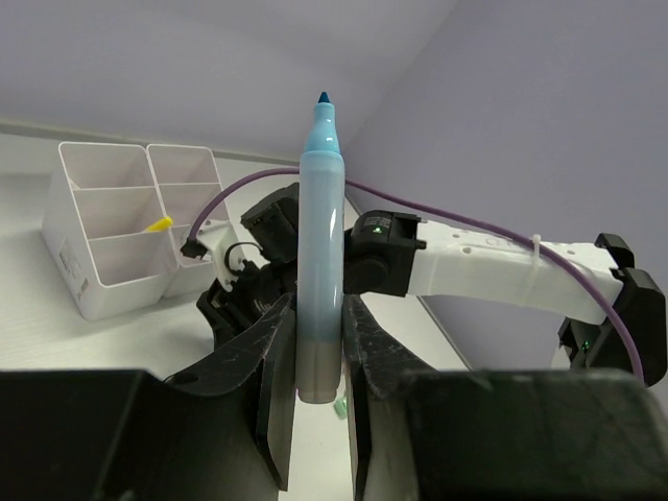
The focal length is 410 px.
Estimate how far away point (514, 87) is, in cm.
79.6
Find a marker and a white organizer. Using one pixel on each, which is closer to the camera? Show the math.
Marker: at (320, 162), depth ≈ 13.0 cm
White organizer: at (110, 190), depth ≈ 44.5 cm
Comparison: 13.0 < 44.5
Answer: marker
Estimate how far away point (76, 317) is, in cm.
44.9
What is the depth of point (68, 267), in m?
0.45
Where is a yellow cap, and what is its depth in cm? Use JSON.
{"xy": [161, 224], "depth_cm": 48.0}
